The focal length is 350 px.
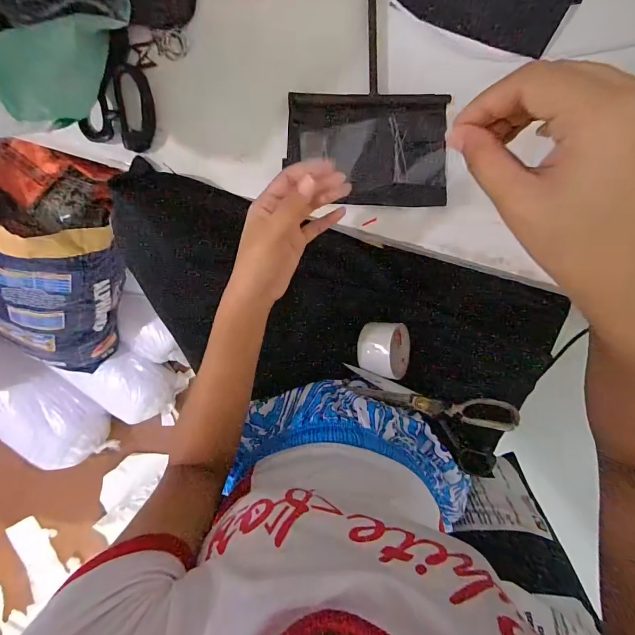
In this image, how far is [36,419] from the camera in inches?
45.52

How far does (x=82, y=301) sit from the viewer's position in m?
0.851

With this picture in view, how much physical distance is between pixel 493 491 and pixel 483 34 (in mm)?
615

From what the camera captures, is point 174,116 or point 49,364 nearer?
point 174,116

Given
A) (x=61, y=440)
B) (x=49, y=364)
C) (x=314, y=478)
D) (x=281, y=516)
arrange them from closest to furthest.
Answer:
(x=281, y=516) < (x=314, y=478) < (x=49, y=364) < (x=61, y=440)

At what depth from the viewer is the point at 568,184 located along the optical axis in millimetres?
139

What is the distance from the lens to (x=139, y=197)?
428 mm

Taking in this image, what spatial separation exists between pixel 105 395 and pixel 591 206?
4.469ft

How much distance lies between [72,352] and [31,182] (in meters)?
0.538

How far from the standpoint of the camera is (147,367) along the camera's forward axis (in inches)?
48.70

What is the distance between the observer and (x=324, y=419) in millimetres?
423

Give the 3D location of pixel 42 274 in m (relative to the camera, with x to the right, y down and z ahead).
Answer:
(-0.584, -0.092, 0.741)

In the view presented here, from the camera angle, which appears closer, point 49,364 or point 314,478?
point 314,478

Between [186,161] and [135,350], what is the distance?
0.960 metres

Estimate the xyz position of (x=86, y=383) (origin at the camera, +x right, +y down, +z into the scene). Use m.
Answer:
(-0.764, 0.217, 1.153)

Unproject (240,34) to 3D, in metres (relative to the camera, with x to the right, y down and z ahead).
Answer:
(-0.087, -0.322, 0.396)

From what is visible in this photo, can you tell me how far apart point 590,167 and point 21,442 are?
159.0cm

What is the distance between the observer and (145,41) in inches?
16.21

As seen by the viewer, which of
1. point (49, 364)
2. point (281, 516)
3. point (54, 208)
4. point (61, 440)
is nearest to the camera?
point (281, 516)

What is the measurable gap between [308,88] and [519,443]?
0.660 metres

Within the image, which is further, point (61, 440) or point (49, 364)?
point (61, 440)

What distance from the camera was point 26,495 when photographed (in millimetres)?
1496

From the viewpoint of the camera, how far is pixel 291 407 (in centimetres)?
43.9
